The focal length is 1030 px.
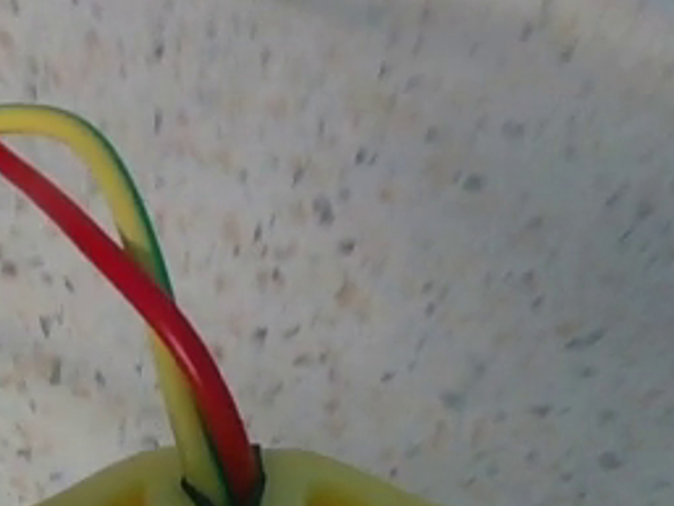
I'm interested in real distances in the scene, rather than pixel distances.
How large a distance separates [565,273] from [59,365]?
9.2 centimetres

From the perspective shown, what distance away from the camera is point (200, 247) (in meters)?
0.188

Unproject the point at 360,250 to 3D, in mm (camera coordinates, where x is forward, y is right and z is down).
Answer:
(190, 4, -1)

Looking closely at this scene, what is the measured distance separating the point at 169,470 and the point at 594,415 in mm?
115

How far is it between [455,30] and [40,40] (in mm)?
81

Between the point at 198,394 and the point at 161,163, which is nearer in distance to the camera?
the point at 198,394

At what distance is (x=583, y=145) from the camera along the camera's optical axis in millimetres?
195

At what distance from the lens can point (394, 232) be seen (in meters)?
0.191

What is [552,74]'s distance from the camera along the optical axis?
19.7 cm

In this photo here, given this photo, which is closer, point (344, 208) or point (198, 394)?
point (198, 394)

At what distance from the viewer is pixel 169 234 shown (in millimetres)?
188

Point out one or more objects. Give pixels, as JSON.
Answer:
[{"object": "yellow-green cable", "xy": [9, 116]}, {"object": "red cable", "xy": [158, 302]}]

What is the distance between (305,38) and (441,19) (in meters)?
0.027

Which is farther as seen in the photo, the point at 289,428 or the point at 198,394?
the point at 289,428

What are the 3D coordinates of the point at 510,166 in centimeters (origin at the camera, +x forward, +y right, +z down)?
(19.4, 3.2, -1.6)

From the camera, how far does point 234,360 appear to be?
7.27 inches

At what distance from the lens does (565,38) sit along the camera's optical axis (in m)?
0.199

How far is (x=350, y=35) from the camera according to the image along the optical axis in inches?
7.74
